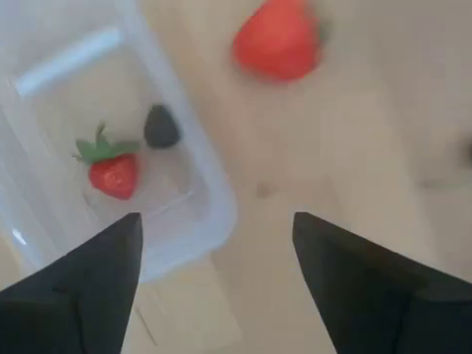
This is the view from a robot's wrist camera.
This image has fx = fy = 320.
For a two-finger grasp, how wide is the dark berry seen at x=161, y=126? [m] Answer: 0.021 meters
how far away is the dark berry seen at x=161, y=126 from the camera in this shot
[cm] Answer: 19.7 centimeters
